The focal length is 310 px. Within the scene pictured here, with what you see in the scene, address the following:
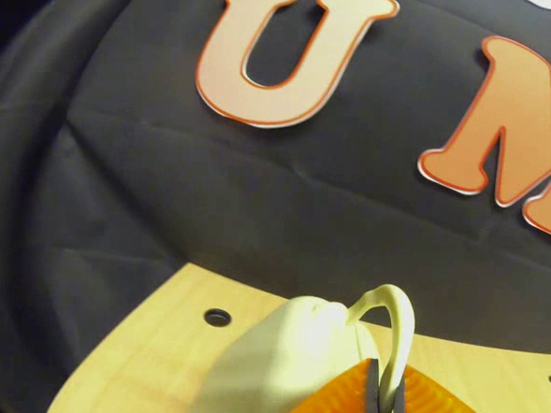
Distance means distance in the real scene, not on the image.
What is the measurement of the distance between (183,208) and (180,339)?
31.4 centimetres

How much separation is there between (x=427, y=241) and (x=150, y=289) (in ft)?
2.362

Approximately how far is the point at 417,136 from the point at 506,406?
2.310ft

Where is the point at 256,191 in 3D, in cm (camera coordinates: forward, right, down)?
(58.8, -3.8, -3.4)

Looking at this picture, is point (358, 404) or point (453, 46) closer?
point (358, 404)

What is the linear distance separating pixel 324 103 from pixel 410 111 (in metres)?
0.140

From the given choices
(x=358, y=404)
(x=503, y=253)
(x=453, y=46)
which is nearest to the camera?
(x=358, y=404)

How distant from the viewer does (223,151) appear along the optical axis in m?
0.580

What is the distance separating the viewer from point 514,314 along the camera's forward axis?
490 millimetres

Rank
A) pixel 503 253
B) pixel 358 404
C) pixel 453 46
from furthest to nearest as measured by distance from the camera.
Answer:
pixel 503 253
pixel 453 46
pixel 358 404

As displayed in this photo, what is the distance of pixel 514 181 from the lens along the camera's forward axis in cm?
39.2

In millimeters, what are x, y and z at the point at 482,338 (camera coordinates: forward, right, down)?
(552, 497, 387)

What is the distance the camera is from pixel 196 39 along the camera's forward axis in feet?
1.683

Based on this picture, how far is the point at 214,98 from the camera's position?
53.5 cm

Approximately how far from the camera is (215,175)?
0.607 meters

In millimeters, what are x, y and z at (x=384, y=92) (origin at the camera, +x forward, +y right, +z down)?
(428, 158, -214)

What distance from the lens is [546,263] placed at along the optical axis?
0.418m

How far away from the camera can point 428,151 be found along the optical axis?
42.9 cm

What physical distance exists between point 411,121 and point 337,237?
279 mm

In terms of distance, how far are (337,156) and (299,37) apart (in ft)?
0.826

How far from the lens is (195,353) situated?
502 millimetres

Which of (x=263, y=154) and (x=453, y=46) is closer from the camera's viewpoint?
(x=453, y=46)

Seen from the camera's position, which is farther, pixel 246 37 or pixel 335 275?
pixel 335 275
